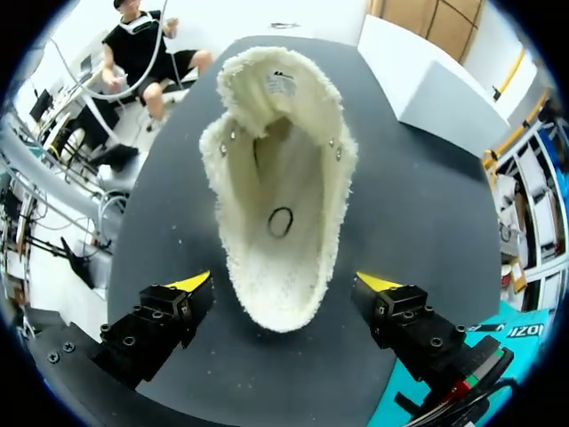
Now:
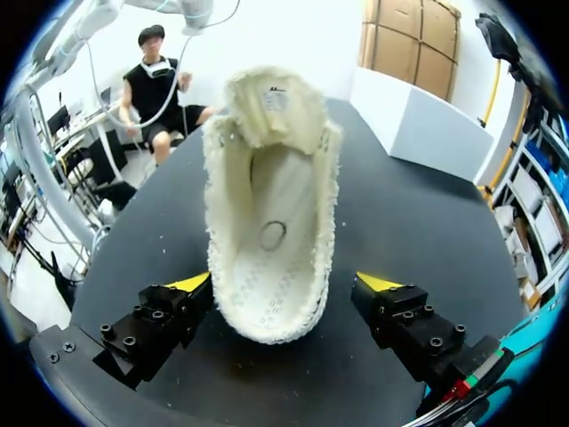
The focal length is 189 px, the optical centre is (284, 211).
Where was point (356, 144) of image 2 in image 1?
[363, 102]
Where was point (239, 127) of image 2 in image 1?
[240, 123]
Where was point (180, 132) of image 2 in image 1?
[172, 79]
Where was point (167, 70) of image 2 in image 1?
[149, 23]
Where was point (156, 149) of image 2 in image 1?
[148, 102]
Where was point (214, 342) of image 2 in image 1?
[238, 320]
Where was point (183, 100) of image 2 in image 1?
[171, 46]
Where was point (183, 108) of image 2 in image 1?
[172, 56]
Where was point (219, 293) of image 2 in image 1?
[242, 295]
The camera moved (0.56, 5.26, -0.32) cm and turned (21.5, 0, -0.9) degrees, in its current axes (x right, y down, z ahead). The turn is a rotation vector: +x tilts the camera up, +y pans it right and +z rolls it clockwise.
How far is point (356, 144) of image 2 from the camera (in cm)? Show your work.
Same point in image 1: (363, 102)
Lens distortion: too large to triangulate
Depth: about 31.6 cm
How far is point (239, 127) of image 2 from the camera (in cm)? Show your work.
Same point in image 1: (240, 123)
Lens distortion: too large to triangulate
Depth: about 13.8 cm
